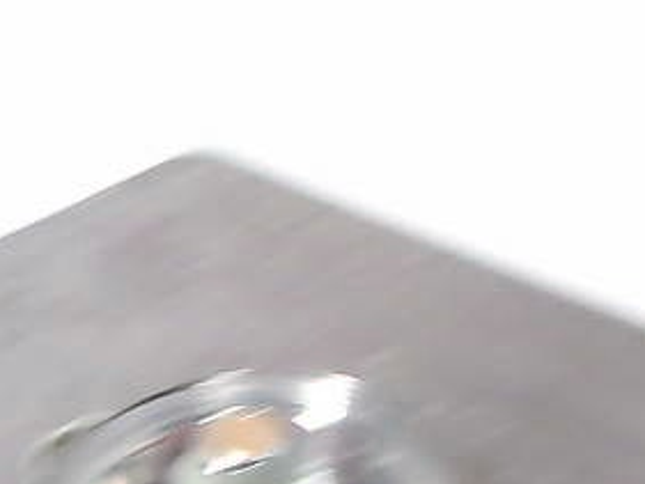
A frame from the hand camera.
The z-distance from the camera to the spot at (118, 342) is 884 mm.
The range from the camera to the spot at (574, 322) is 901 mm.
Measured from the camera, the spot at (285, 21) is 1079 mm away.
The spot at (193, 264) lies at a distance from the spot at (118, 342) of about 134 mm.
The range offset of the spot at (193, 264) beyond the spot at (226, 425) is 468 mm.
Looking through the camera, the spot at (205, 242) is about 1021 mm away.
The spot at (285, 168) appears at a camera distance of 1159 mm.
